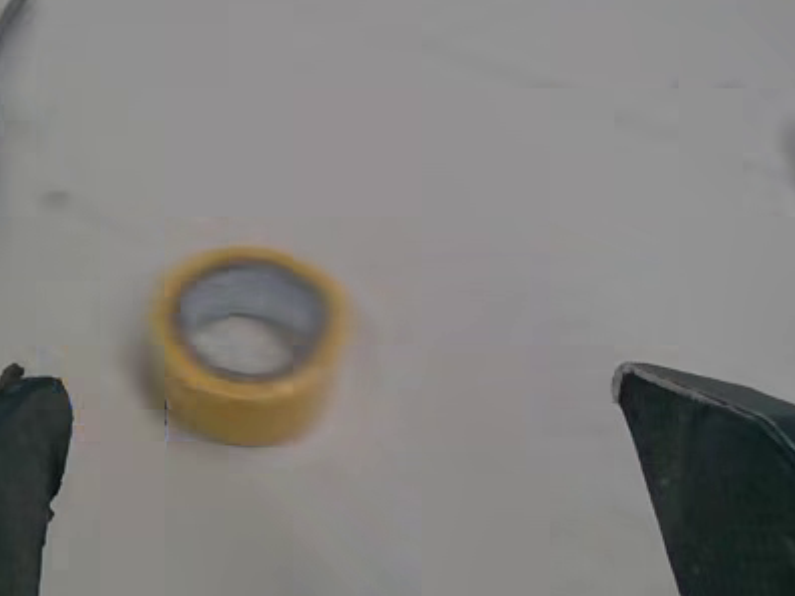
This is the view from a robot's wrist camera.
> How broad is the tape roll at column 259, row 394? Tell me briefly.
The real width of the tape roll at column 259, row 394 is roughly 4.3 centimetres.
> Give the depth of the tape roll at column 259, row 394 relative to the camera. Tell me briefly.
The tape roll at column 259, row 394 is at a depth of 17.1 centimetres.
